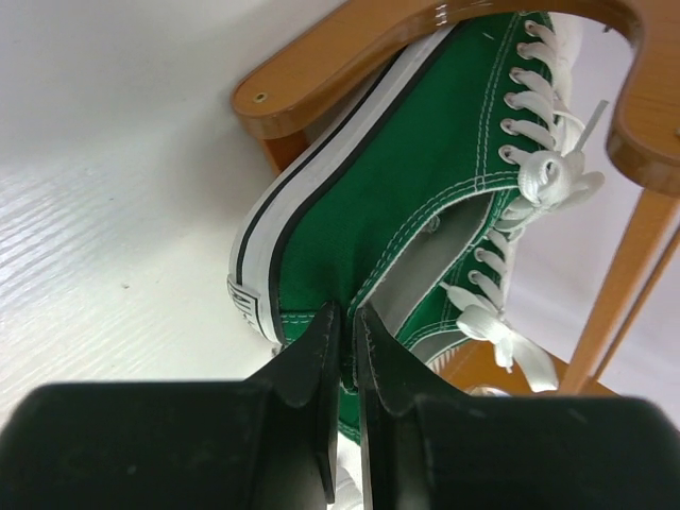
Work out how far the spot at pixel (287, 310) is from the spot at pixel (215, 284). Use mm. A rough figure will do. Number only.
89
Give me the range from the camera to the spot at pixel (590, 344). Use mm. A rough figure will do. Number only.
179
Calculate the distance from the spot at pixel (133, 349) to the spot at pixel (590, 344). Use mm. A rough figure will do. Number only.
214
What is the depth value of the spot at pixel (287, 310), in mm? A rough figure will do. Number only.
148
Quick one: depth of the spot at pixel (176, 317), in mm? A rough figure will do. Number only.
214
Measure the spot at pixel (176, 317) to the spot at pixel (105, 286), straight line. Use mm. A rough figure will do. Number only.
43
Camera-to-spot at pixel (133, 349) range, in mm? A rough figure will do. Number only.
204
